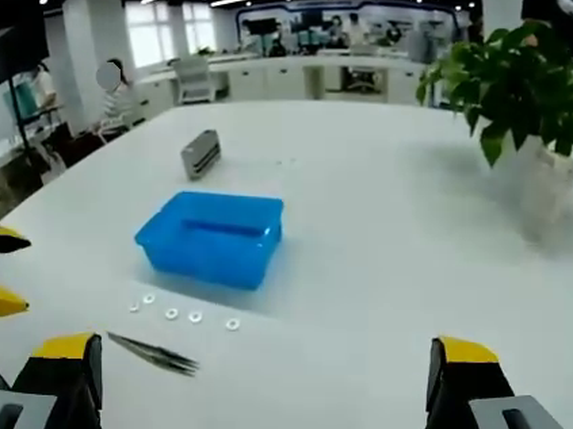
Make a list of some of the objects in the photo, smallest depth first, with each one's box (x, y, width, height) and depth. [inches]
- metal tweezers: [107, 332, 92, 46]; 9.8 in
- blue plastic basket: [135, 192, 148, 98]; 15.6 in
- gray stapler: [182, 130, 39, 50]; 22.7 in
- office chair: [173, 55, 42, 51]; 114.2 in
- office chair: [345, 43, 34, 49]; 179.9 in
- black monitor: [302, 9, 22, 18]; 185.0 in
- black monitor: [247, 19, 32, 16]; 191.9 in

